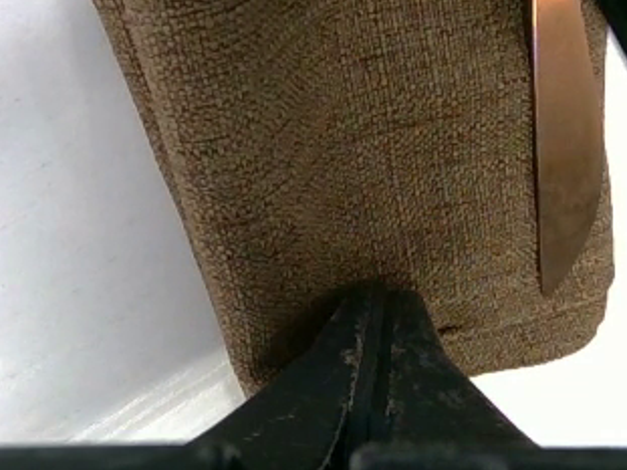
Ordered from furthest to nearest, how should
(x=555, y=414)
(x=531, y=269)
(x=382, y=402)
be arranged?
(x=555, y=414) > (x=531, y=269) > (x=382, y=402)

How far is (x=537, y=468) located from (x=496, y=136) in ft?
0.330

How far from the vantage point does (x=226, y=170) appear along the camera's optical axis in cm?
11.5

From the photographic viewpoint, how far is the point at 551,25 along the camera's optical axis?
118 mm

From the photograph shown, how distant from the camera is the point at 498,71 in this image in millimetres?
121

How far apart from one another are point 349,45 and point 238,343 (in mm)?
52

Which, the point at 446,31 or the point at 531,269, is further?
the point at 531,269

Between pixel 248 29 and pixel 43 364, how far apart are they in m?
0.068

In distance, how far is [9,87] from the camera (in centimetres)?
11.5

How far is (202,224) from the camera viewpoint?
0.394ft

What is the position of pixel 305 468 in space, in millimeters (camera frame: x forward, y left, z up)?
(69, 1, -20)

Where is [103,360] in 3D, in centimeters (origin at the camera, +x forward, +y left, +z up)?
(14.2, 3.6, -2.1)

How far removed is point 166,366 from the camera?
14.8cm

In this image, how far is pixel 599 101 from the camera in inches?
5.09

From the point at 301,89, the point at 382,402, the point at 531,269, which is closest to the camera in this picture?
the point at 382,402

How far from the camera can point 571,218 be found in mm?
139

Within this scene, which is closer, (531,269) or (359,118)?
(359,118)

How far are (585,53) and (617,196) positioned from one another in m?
0.066

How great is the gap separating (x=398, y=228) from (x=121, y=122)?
0.156 feet

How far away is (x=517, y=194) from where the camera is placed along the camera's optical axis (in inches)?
5.32

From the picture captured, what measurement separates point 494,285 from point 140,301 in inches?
2.50

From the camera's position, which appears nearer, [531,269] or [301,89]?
[301,89]

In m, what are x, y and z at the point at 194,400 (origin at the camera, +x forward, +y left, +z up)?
(0.154, 0.022, -0.031)
